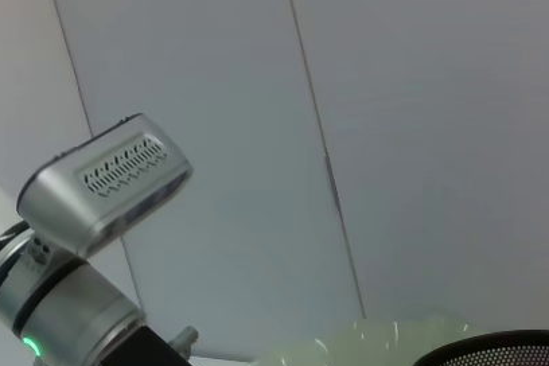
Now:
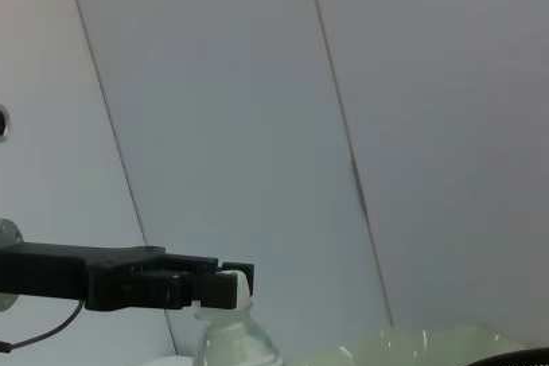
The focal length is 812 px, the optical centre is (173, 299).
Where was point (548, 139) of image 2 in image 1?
[513, 134]
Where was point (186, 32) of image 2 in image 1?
[163, 32]
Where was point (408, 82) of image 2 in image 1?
[379, 80]
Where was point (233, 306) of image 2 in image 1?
moved
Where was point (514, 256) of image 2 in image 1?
[482, 248]
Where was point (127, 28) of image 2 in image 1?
[104, 29]
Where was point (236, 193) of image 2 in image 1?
[212, 190]
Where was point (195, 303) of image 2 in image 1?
moved
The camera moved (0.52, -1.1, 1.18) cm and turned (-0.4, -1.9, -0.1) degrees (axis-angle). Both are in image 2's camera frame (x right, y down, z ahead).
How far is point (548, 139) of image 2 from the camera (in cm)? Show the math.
Same point in image 1: (513, 134)
Lens distortion: small
With the camera's turn undone = (513, 134) rotated by (0.4, 1.9, 0.1) degrees = (546, 126)
Disparity in y = 126 − 139 = -13 px
Pixels from centre = 126 − 299 = -173 px
Depth = (focal length × move down − pixels from centre × move ahead) ÷ disparity = (812 × (-1.1) − (-173) × 1.18) ÷ (-13) = (-893.2 − (-204.14)) ÷ (-13) = -689.06 ÷ (-13) = 53.0 cm
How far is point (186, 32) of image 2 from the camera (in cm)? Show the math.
Same point in image 1: (163, 32)
Lens distortion: small
With the camera's turn undone = (163, 32) rotated by (0.4, 1.9, 0.1) degrees = (190, 26)
Disparity in y = 26 − 32 = -6 px, too small to triangulate
Depth by eye ≈ 80.9 cm
